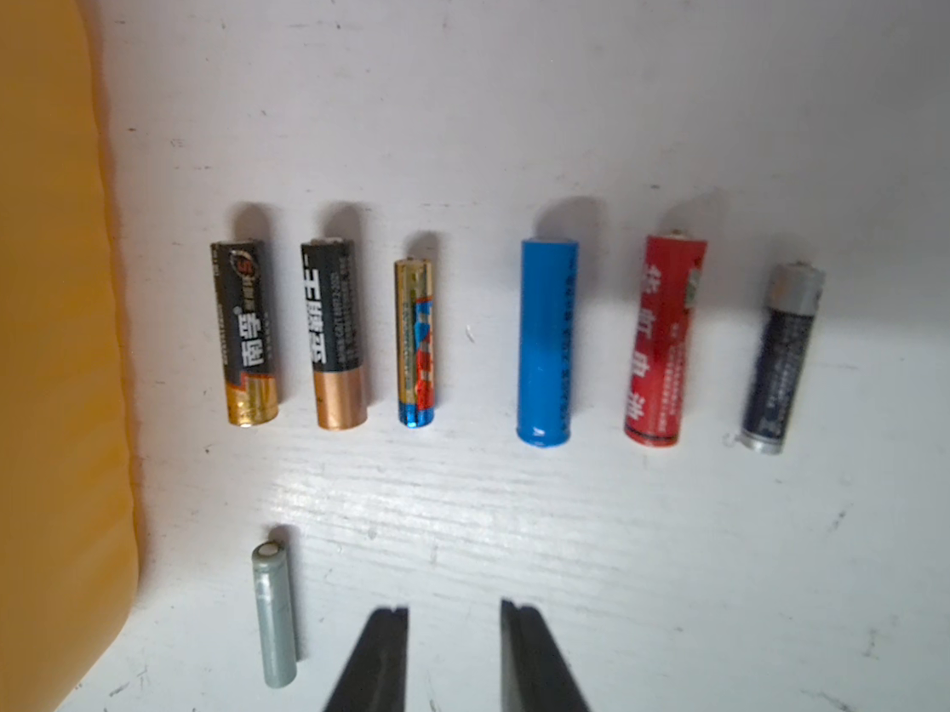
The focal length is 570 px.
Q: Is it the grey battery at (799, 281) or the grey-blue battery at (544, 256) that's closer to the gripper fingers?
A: grey-blue battery
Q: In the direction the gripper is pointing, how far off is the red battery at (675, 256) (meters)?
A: 0.058
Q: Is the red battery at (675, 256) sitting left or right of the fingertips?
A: right
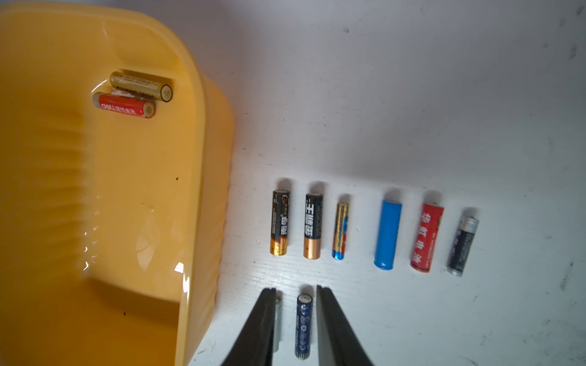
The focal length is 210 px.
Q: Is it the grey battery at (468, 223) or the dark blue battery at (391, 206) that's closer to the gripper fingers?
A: dark blue battery
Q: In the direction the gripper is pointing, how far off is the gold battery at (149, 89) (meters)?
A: 0.113
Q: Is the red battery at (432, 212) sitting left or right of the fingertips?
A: right
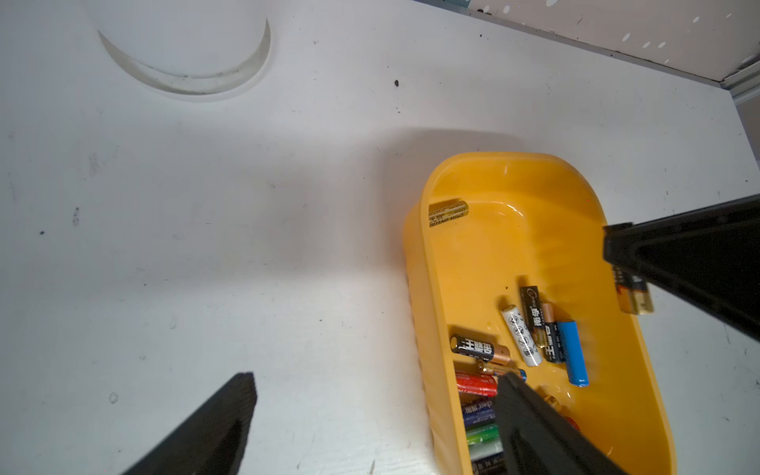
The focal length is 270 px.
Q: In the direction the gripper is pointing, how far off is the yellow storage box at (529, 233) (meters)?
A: 0.175
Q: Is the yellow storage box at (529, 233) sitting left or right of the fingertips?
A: right
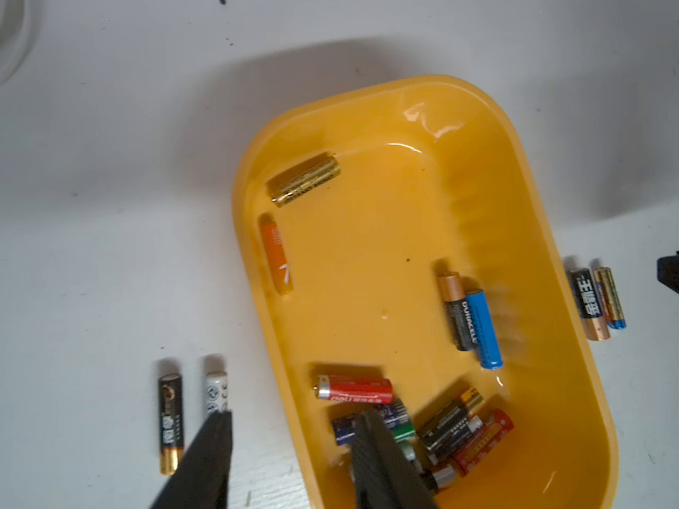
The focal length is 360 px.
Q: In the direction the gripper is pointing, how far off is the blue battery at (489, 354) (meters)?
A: 0.111
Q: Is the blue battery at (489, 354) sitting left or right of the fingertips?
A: right
